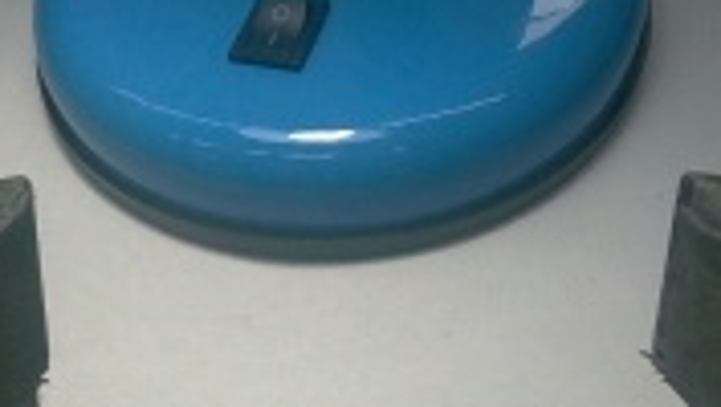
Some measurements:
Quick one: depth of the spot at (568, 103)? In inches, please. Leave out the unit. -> 6.9
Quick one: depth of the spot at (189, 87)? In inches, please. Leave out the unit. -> 6.8
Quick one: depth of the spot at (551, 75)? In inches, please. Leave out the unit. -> 6.9
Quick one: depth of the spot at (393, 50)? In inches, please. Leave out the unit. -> 7.0
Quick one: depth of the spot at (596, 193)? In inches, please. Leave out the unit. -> 7.2
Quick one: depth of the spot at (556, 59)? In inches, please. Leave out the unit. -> 7.0
